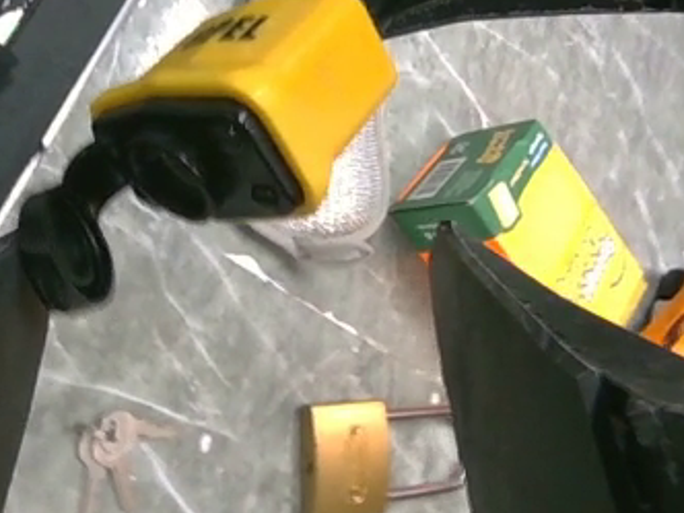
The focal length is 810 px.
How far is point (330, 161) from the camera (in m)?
0.134
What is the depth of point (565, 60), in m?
0.551
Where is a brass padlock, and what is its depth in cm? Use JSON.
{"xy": [345, 433], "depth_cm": 40.6}
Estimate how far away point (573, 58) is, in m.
0.557
